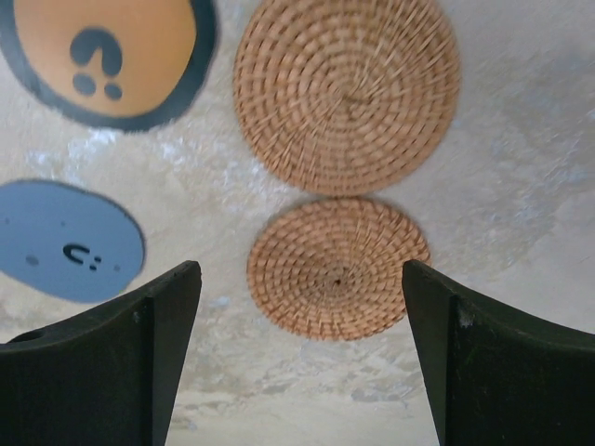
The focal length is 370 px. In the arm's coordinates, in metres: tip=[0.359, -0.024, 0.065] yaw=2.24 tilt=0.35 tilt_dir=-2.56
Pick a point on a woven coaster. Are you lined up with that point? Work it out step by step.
Woven coaster: pixel (325, 265)
Going straight down, the gripper lands at: (298, 209)
Offset right in the image ≈ 0.015 m
Offset up in the image ≈ -0.036 m
Image right, in the arm's axes = (cos(yaw), sin(yaw)) = (cos(2.24), sin(2.24)) = (-0.620, 0.784)
Image up, in the arm's axes = (-sin(yaw), cos(yaw)) = (-0.784, -0.620)
Move = offset right × image right + offset up × image up = 0.015 × (-0.620, 0.784) + (-0.036) × (-0.784, -0.620) = (0.019, 0.034) m
Goal = tip + move = (0.359, -0.024) + (0.019, 0.034) = (0.378, 0.010) m
Distance to move = √(0.019² + 0.034²) = 0.039 m
Lined up (within 0.02 m)? 0.039 ≥ 0.02, so no
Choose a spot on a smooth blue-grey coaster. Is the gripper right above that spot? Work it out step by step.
Smooth blue-grey coaster: pixel (71, 243)
Going straight down, the gripper lands at: (298, 209)
Offset right in the image ≈ -0.129 m
Offset up in the image ≈ -0.021 m
Image right, in the arm's axes = (cos(yaw), sin(yaw)) = (cos(2.24), sin(2.24)) = (-0.620, 0.784)
Image up, in the arm's axes = (-sin(yaw), cos(yaw)) = (-0.784, -0.620)
Move = offset right × image right + offset up × image up = -0.129 × (-0.620, 0.784) + (-0.021) × (-0.784, -0.620) = (0.096, -0.088) m
Goal = tip + move = (0.359, -0.024) + (0.096, -0.088) = (0.455, -0.112) m
Distance to move = √(0.096² + (-0.088)²) = 0.130 m
Lined up (within 0.02 m)? 0.130 ≥ 0.02, so no
